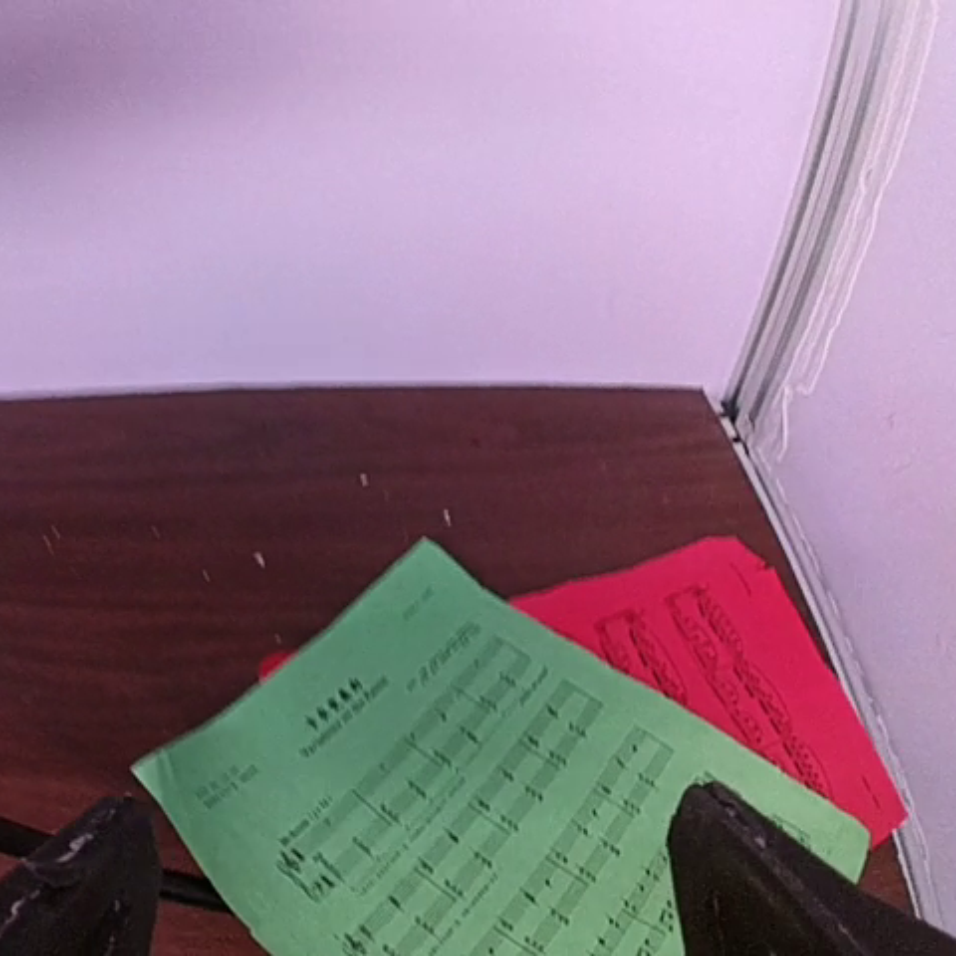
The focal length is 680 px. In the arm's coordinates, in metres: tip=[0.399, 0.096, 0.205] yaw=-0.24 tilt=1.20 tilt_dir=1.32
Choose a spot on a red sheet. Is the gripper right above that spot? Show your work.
Red sheet: pixel (698, 622)
Where the gripper would land: (404, 951)
Offset right in the image ~ 0.164 m
Offset up in the image ~ 0.160 m
Image right, in the arm's axes = (cos(yaw), sin(yaw)) = (cos(-0.24), sin(-0.24)) = (0.971, -0.238)
Image up, in the arm's axes = (-sin(yaw), cos(yaw)) = (0.238, 0.971)
Move = offset right * image right + offset up * image up = 0.164 * (0.971, -0.238) + 0.160 * (0.238, 0.971) = (0.197, 0.116) m
Target = tip + move = (0.399, 0.096) + (0.197, 0.116) = (0.596, 0.212) m
Distance to move = sqrt(0.197**2 + 0.116**2) = 0.229 m
Lined up (within 0.02 m)? 0.229 >= 0.02, so no
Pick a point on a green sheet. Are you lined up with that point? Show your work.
Green sheet: pixel (445, 781)
Where the gripper would land: (404, 951)
Offset right in the image ~ 0.019 m
Offset up in the image ~ 0.078 m
Image right, in the arm's axes = (cos(yaw), sin(yaw)) = (cos(-0.24), sin(-0.24)) = (0.971, -0.238)
Image up, in the arm's axes = (-sin(yaw), cos(yaw)) = (0.238, 0.971)
Move = offset right * image right + offset up * image up = 0.019 * (0.971, -0.238) + 0.078 * (0.238, 0.971) = (0.037, 0.071) m
Target = tip + move = (0.399, 0.096) + (0.037, 0.071) = (0.436, 0.167) m
Distance to move = sqrt(0.037**2 + 0.071**2) = 0.080 m
Lined up (within 0.02 m)? 0.080 >= 0.02, so no
